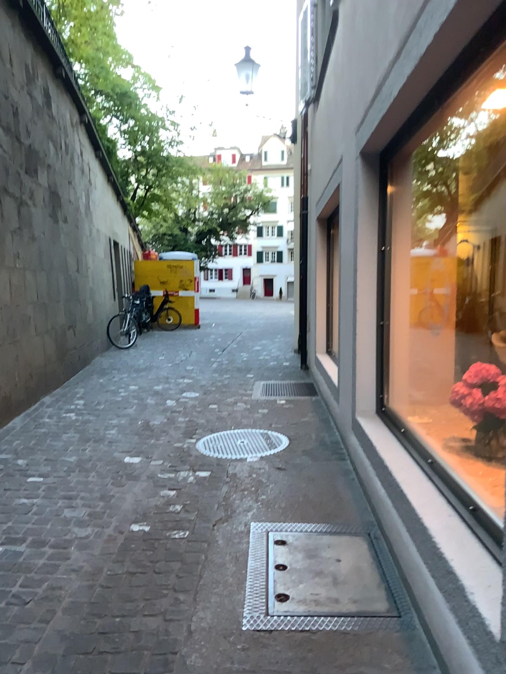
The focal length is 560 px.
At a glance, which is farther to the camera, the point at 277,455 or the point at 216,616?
the point at 277,455

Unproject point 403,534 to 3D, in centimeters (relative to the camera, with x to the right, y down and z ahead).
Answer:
(61, 83, 226)

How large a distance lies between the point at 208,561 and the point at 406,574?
872 mm

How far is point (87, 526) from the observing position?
2895 millimetres

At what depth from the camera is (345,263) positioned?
4.15 metres

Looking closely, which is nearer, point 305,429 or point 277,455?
point 277,455

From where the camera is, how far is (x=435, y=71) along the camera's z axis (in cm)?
222

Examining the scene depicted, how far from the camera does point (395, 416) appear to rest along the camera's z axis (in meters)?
3.55

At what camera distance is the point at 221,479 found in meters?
3.56

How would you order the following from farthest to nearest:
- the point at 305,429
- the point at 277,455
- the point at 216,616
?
the point at 305,429, the point at 277,455, the point at 216,616

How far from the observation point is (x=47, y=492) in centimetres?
332

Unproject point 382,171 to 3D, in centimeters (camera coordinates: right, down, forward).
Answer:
(82, -100, 352)

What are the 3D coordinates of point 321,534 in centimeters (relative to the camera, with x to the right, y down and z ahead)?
(34, 100, 274)

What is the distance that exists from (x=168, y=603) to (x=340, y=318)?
264cm

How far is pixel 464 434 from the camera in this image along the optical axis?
3922 mm

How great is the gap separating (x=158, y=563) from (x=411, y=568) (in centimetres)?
111

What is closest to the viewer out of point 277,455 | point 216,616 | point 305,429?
point 216,616

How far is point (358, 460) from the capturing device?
351cm

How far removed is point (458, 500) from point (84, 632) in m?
1.46

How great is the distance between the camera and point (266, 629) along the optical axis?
2.00 meters

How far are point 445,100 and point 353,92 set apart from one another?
146cm

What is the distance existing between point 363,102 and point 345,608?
260 centimetres
